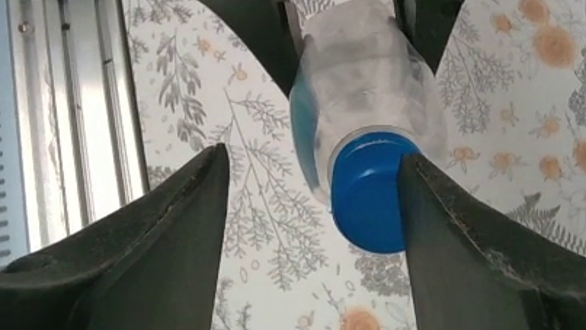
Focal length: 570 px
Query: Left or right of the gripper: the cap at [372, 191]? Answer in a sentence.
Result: Horizontally, the cap at [372, 191] is offset from the gripper to the right.
